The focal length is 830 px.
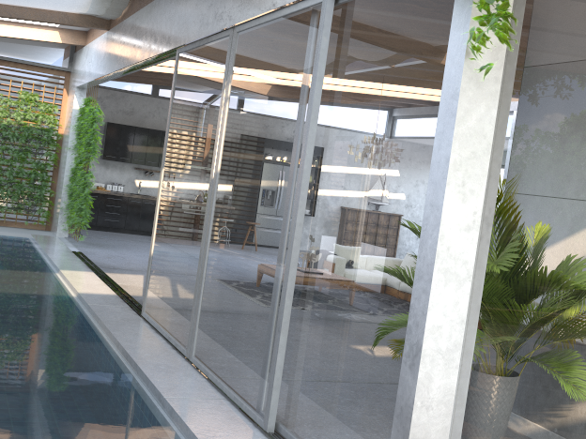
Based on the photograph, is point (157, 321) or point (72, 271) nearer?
point (157, 321)

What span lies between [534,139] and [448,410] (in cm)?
130

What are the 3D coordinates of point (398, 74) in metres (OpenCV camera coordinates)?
(0.55, -0.75, 4.29)

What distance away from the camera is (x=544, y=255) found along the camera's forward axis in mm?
3895

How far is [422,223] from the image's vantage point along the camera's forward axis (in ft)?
12.3

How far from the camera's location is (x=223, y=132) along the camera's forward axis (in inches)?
262

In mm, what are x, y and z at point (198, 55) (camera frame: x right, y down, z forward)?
(-863, -1499, 7630)

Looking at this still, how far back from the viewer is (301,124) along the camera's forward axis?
5.19m

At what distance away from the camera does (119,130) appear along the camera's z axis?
17.8 metres

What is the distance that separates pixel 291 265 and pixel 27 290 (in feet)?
17.5

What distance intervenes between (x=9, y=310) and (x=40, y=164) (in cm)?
802

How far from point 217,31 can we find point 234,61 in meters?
0.58

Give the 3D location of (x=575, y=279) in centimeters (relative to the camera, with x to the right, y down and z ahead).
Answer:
(136, 29, 398)

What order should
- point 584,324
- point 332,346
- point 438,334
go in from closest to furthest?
point 438,334 → point 584,324 → point 332,346

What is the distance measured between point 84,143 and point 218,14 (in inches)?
294

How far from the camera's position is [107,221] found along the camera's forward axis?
17604 mm

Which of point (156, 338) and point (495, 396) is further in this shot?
point (156, 338)

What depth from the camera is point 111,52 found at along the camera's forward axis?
1199cm

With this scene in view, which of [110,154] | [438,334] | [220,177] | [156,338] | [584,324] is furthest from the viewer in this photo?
[110,154]

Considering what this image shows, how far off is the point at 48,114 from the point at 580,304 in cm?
1345

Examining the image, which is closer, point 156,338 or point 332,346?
point 332,346

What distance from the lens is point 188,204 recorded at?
24.2 feet

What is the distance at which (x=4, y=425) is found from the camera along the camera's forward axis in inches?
190
